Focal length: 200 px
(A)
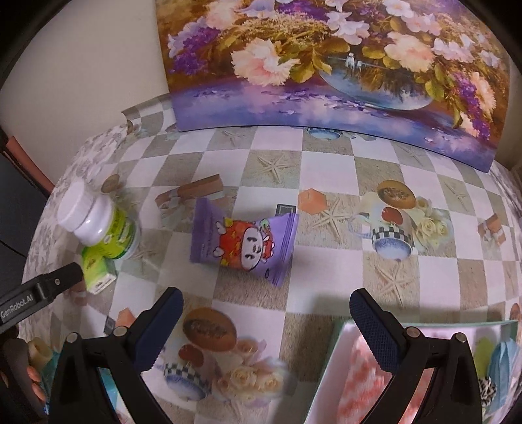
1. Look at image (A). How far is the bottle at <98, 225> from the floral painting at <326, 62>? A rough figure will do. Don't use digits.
Twelve inches.
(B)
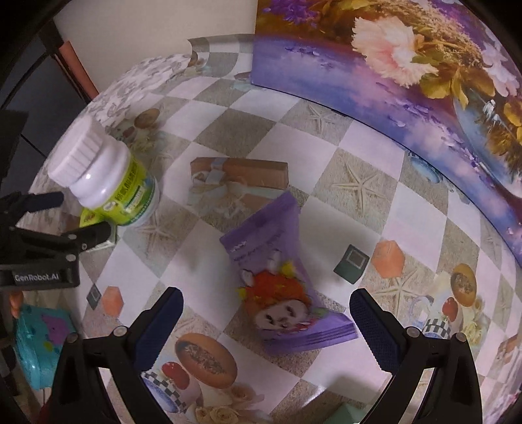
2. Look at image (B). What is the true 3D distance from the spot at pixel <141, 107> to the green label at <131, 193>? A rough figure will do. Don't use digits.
Nine inches.
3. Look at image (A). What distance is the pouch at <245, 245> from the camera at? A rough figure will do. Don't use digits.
Six inches.
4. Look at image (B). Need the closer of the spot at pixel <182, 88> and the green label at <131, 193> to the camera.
The green label at <131, 193>.
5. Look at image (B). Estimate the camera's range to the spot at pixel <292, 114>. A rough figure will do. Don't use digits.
Seven inches.
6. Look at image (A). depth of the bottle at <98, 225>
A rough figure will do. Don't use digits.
Six inches.
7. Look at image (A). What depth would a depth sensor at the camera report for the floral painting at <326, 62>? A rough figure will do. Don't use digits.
Seven inches.
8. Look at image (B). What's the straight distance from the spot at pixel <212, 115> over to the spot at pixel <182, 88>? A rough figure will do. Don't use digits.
Four inches.
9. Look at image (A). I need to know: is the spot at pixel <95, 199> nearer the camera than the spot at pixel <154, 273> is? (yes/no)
Yes.
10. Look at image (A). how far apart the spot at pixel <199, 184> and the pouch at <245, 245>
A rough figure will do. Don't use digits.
Five inches.
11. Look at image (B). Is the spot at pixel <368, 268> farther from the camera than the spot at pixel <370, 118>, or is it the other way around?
The spot at pixel <370, 118>.
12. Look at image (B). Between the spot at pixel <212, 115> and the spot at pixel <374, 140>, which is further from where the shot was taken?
The spot at pixel <212, 115>.
